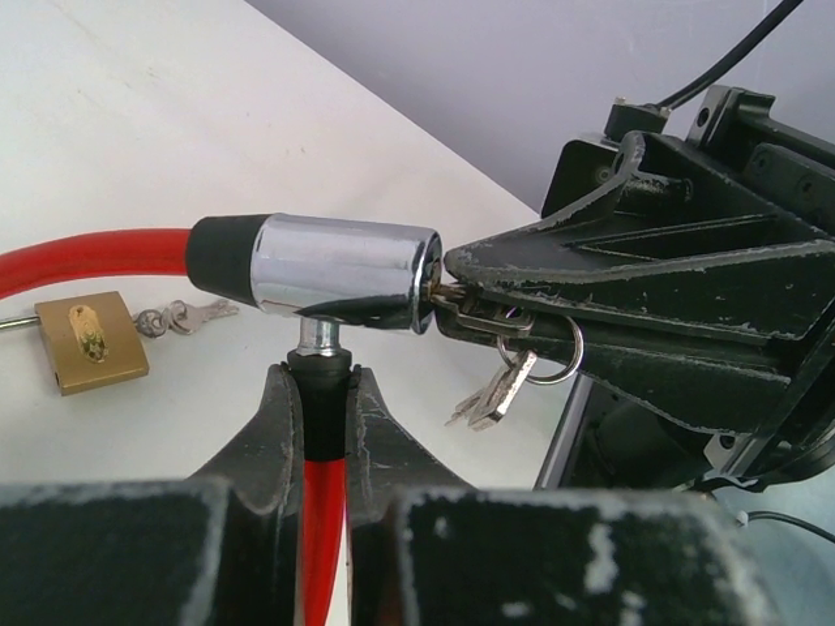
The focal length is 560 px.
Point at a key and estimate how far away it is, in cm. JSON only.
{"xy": [189, 316], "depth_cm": 34.7}
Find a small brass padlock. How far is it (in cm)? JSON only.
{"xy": [90, 335], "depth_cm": 30.0}
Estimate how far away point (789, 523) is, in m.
0.440
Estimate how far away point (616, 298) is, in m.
0.116
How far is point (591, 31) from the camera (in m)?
0.550
